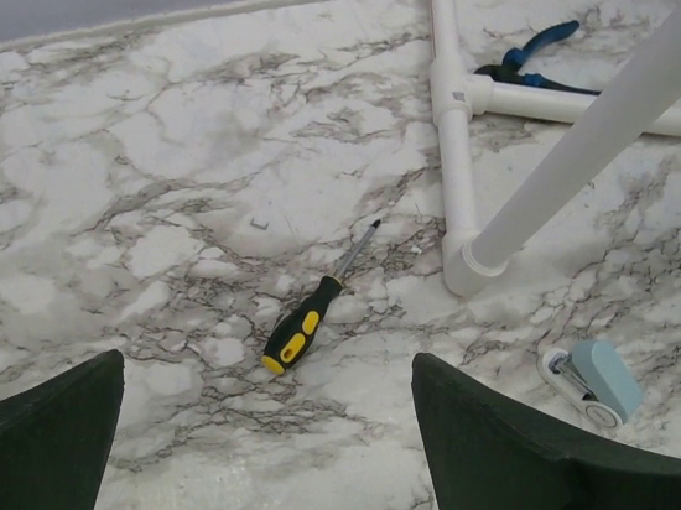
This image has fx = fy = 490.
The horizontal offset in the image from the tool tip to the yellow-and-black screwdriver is 0.7 centimetres to the right.
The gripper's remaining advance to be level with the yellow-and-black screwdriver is 11.0 centimetres.
